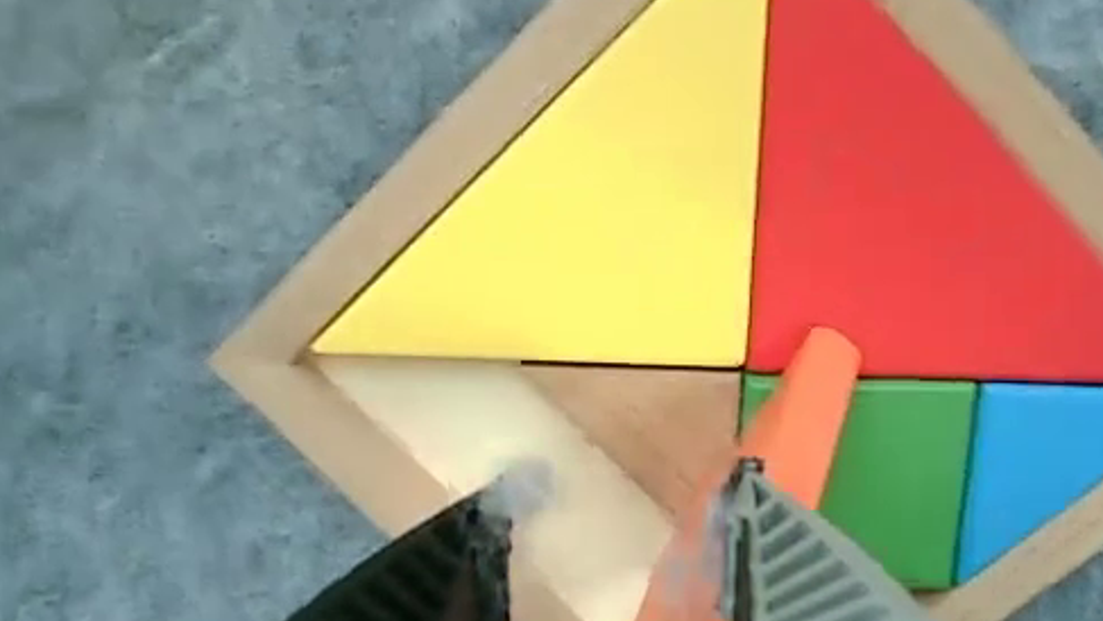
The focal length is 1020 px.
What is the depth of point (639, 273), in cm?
15.6
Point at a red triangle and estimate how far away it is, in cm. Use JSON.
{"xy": [911, 239], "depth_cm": 15.2}
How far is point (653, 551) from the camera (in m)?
0.173
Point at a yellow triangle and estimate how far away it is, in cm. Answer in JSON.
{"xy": [599, 241], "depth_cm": 15.5}
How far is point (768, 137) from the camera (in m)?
0.149
